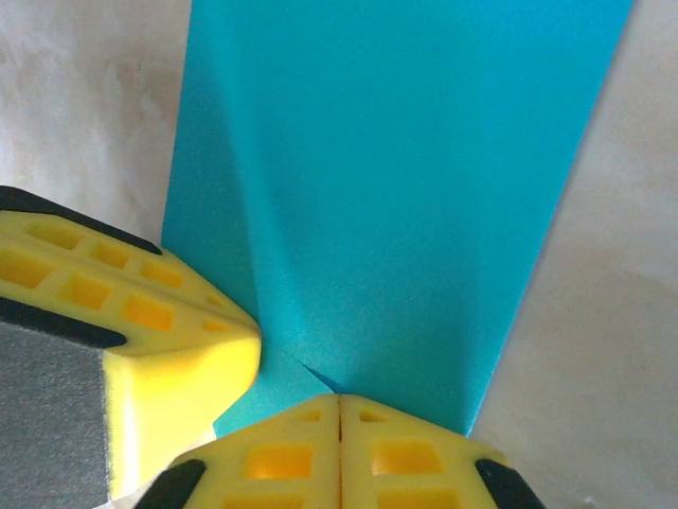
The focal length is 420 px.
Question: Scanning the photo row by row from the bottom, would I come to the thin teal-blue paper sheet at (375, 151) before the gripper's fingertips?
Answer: no

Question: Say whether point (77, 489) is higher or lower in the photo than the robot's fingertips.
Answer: lower

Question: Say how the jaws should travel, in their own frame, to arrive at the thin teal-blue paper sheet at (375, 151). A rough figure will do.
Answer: 0 in right, 2 in up and 1 in forward

